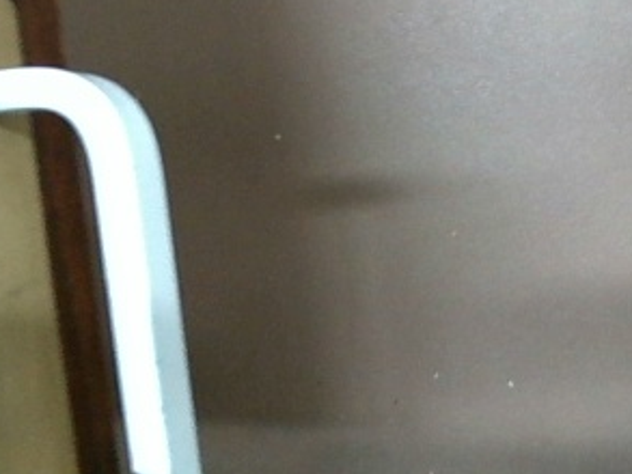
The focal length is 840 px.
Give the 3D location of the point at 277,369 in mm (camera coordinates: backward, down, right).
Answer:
(-307, 47, -13)

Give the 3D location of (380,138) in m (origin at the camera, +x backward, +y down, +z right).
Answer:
(-0.282, -0.033, 0.022)

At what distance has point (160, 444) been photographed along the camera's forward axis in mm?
156

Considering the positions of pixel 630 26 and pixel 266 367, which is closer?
pixel 630 26

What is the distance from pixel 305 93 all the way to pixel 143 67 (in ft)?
0.206

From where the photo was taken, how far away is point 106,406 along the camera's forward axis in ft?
0.607

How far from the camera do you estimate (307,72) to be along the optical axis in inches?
11.31

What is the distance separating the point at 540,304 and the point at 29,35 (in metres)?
0.176

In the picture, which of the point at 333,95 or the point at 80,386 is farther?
the point at 333,95

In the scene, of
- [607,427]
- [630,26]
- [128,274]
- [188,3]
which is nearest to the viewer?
[128,274]

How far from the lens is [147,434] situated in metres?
0.156

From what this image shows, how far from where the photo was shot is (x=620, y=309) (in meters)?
0.263

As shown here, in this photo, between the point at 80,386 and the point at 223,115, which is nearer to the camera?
the point at 80,386

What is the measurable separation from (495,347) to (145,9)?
0.564 feet

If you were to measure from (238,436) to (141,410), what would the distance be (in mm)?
166

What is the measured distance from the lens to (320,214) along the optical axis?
0.293m

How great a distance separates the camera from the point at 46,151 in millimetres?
172

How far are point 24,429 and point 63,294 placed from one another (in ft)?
0.089

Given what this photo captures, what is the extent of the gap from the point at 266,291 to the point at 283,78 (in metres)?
0.076

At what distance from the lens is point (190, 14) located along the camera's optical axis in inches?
11.76

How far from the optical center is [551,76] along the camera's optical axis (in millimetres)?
260

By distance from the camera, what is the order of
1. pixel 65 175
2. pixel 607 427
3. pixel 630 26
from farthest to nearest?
pixel 607 427 → pixel 630 26 → pixel 65 175

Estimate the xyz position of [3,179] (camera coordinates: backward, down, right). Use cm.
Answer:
(-16.1, -1.1, -5.7)
